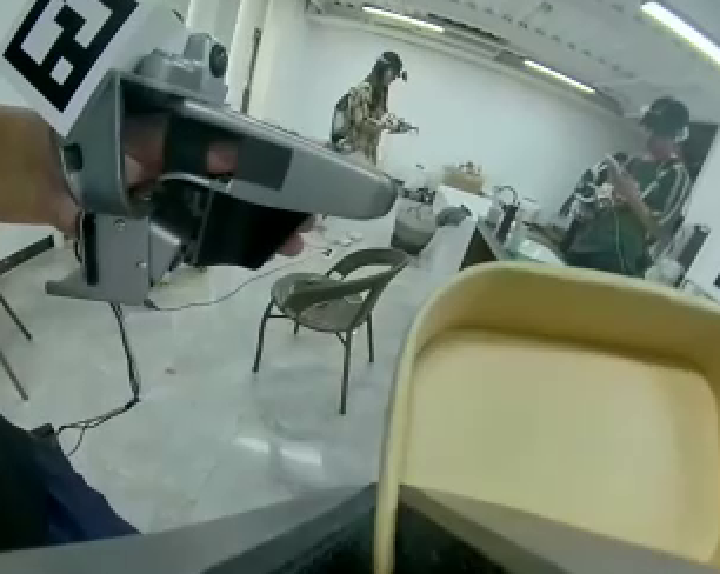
> From this vantage point, how far off is the spot at column 476, row 255? (in feet) Reply in plain English.
I'd say 6.9 ft.
> how far away is the spot at column 476, row 255 from the spot at column 111, row 267
(in feet) Reply in plain English.
7.0 ft
> Report the depth value at the spot at column 398, row 45. (in feet) Reply in plain English.
17.1 ft.
